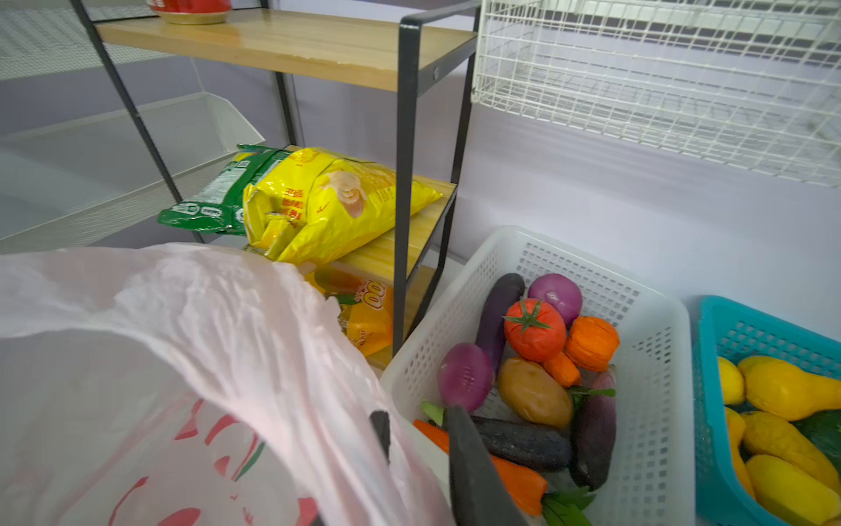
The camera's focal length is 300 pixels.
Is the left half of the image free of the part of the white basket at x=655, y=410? Yes
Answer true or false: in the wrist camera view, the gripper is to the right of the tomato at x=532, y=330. False
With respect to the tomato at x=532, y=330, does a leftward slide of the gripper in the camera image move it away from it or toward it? Away from it
